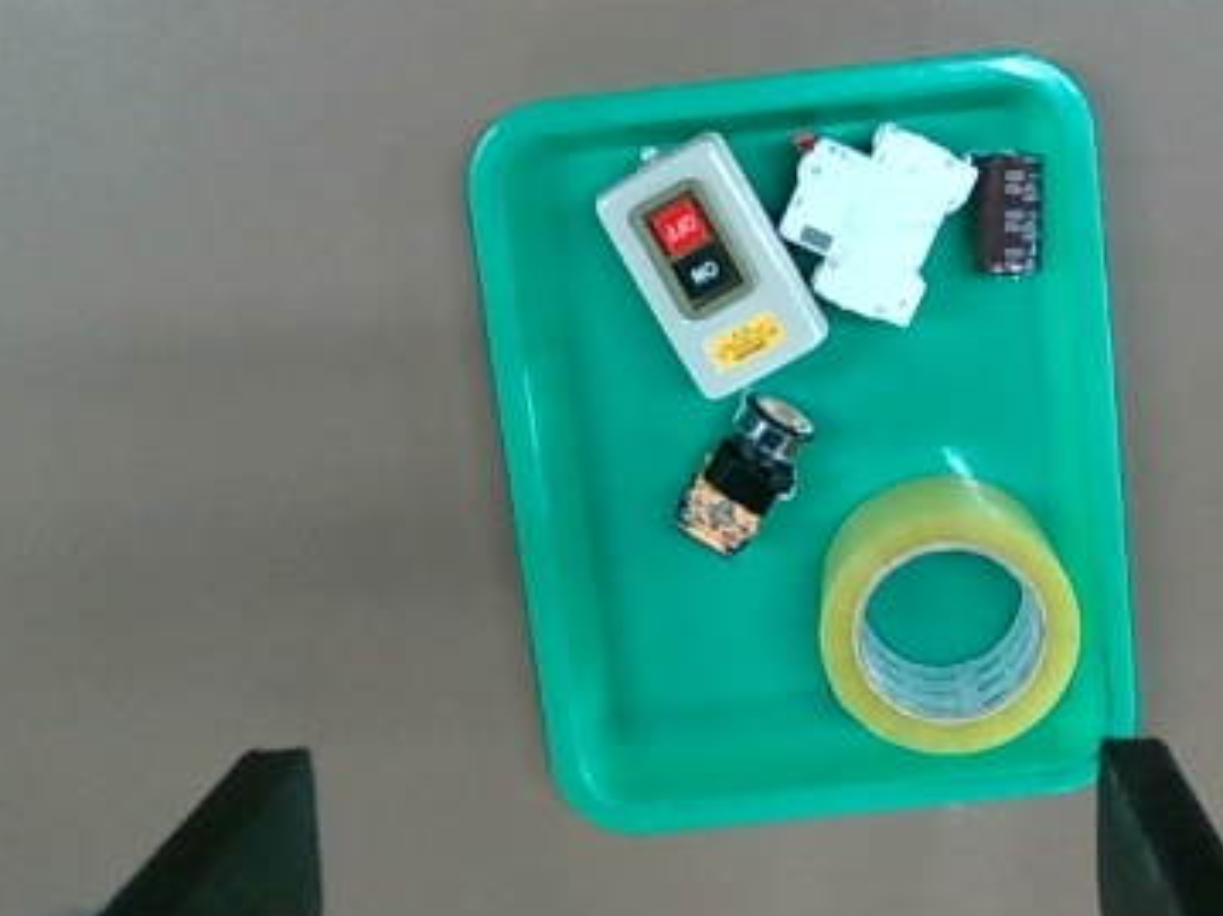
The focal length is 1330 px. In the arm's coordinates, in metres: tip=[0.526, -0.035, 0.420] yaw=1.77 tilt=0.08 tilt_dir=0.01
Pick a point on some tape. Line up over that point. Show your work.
Tape: pixel (958, 706)
Spot straight below the gripper: (787, 265)
Error right in the image ≈ 0.071 m
Error up in the image ≈ -0.198 m
Image right, in the arm's axes = (cos(yaw), sin(yaw)) = (cos(1.77), sin(1.77)) = (-0.198, 0.980)
Image up, in the arm's axes = (-sin(yaw), cos(yaw)) = (-0.980, -0.198)
Move = error right * image right + error up * image up = 0.071 * (-0.198, 0.980) + (-0.198) * (-0.980, -0.198) = (0.180, 0.109) m
New position = tip + move = (0.526, -0.035) + (0.180, 0.109) = (0.706, 0.074) m
Distance to move = sqrt(0.180^2 + 0.109^2) = 0.210 m
Already lined up (within 0.02 m)? 0.210 >= 0.02, so no
